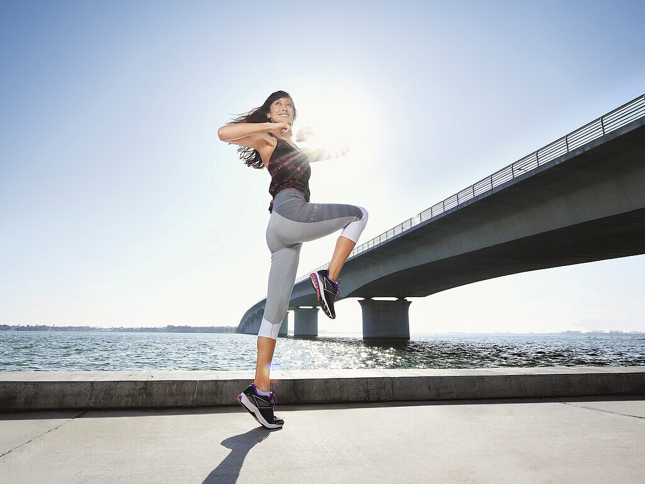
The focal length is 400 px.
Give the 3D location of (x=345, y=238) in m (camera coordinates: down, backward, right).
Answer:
(-0.03, -3.28, 0.19)

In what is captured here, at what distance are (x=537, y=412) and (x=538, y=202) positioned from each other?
18232 millimetres

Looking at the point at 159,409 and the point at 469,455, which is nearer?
the point at 469,455

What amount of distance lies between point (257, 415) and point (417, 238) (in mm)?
25550

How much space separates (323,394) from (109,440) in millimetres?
2065

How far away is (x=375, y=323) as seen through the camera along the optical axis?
156ft

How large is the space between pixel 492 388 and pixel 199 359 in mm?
18850

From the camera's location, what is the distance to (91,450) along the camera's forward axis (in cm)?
235

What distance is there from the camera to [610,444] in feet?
8.03

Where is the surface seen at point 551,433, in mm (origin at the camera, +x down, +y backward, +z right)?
(1315, -2745, 1573)

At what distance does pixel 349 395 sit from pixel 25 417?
287 cm

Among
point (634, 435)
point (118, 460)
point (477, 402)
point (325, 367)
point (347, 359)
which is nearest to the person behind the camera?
point (118, 460)

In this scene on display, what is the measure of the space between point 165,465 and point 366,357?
2156 centimetres

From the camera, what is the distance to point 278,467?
2069 mm

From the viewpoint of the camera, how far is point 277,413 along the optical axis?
3627mm

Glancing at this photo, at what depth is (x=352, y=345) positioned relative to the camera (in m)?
44.3

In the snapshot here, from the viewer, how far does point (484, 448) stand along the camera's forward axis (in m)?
2.38

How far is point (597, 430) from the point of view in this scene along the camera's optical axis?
111 inches

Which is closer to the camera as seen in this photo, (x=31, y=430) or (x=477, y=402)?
(x=31, y=430)

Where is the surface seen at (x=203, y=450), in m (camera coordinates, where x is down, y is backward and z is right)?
(1.25, -2.40, -0.72)

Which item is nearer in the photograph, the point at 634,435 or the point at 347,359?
the point at 634,435

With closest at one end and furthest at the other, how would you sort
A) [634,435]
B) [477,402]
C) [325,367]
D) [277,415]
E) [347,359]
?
[634,435], [277,415], [477,402], [325,367], [347,359]

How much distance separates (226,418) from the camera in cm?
343
